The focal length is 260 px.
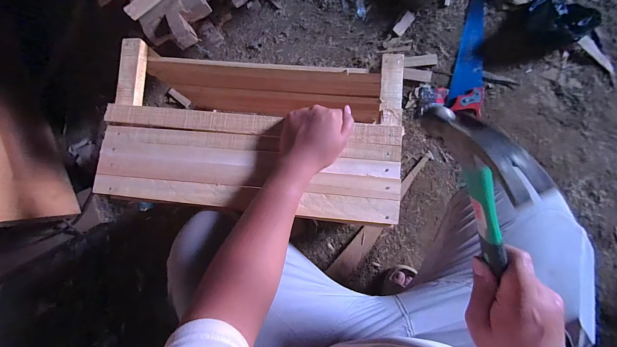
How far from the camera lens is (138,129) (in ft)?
1.516

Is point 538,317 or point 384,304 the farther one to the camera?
point 384,304

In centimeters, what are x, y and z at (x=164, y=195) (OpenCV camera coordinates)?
(-24.1, 3.6, 44.1)

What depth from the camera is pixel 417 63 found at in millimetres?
792

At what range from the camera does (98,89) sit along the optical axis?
2.942 ft

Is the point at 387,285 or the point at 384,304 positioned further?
the point at 387,285

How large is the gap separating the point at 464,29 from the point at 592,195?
0.575 meters

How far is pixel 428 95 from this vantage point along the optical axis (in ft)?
2.525

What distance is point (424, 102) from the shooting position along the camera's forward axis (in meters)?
0.768

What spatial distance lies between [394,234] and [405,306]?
0.363 metres

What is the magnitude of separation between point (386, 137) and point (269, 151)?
0.194 m

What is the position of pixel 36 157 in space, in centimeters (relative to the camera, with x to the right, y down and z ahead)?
(-68.5, -4.1, 65.9)

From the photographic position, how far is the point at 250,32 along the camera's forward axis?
0.827 m

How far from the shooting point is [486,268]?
26.2 cm

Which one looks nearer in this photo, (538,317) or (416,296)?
(538,317)

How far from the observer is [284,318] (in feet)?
1.236

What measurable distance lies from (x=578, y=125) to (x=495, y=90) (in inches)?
9.20

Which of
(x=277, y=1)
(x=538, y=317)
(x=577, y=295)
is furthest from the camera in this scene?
(x=277, y=1)

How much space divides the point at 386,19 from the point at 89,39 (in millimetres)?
969

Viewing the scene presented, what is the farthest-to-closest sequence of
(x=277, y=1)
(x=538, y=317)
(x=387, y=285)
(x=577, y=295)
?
(x=277, y=1) → (x=387, y=285) → (x=577, y=295) → (x=538, y=317)

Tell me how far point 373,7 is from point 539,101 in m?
0.544

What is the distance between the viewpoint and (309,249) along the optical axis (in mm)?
789

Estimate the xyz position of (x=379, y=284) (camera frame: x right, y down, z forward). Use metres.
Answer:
(0.203, 0.318, 0.749)
